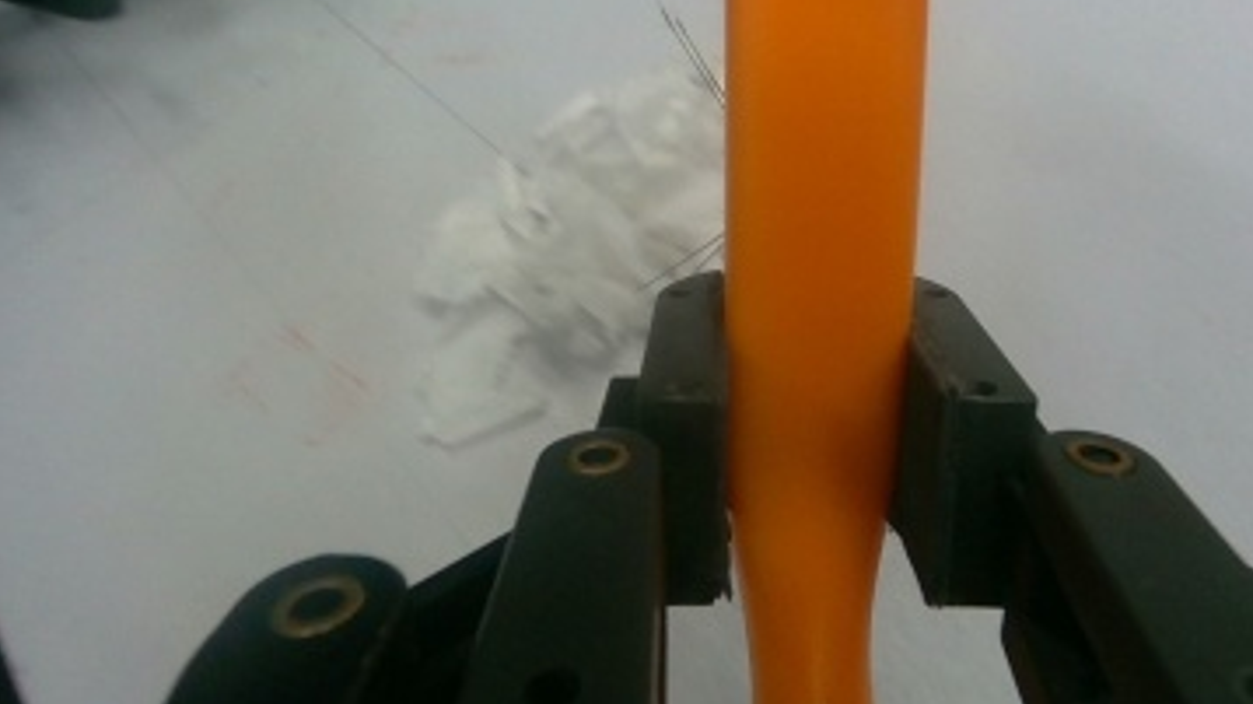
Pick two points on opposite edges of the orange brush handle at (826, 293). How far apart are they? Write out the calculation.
True size ≈ 2.0 cm
Opposite edges: (729, 293), (908, 294)
Size in the image = √((908 - 729)² + (294 - 293)²) = 179 px
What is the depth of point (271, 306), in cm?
25.3
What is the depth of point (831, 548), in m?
0.091
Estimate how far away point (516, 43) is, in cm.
30.3
